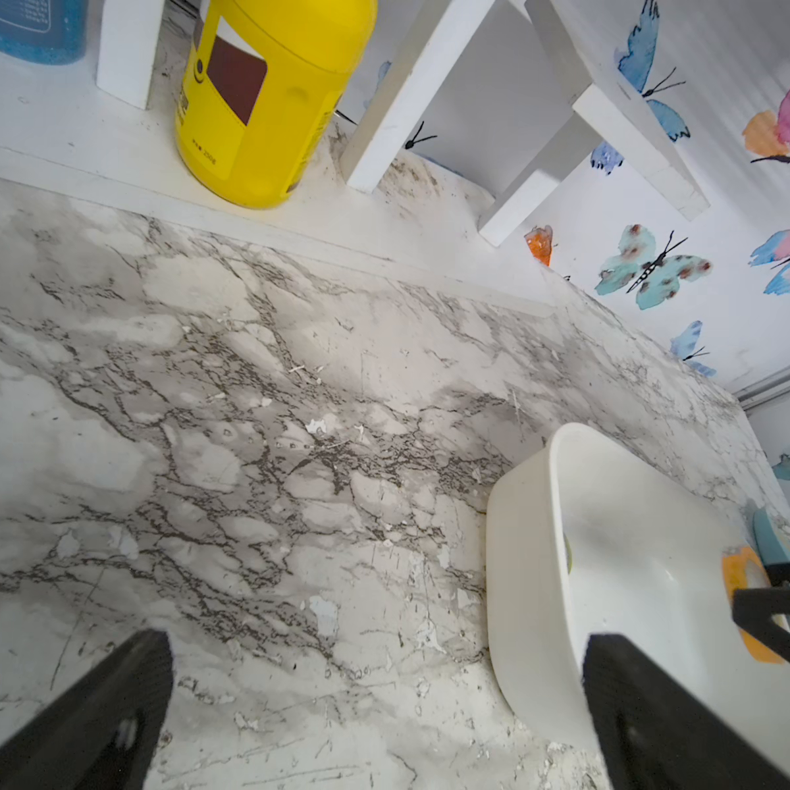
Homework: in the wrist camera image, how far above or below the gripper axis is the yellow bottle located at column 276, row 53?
5.0 inches up
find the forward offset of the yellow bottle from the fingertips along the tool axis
6.9 inches
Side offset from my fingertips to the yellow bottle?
1.7 inches to the left
